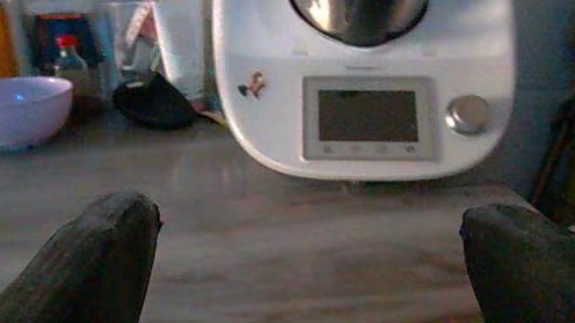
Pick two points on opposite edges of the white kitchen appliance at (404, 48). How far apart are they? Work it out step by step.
True size ≈ 27.8 cm
Endpoints: (215, 48), (514, 48)
Apparent size = 514 - 215 = 299 px
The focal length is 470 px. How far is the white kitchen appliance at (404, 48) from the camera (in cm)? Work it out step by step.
Distance = focal length × true size / apparent size = 470 × 27.8 / 299 = 43.7 cm
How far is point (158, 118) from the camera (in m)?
0.573
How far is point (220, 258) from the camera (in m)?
0.327
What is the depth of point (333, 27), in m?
0.437
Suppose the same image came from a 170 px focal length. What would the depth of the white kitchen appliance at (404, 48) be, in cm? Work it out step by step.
Distance = focal length × true size / apparent size = 170 × 27.8 / 299 = 15.8 cm
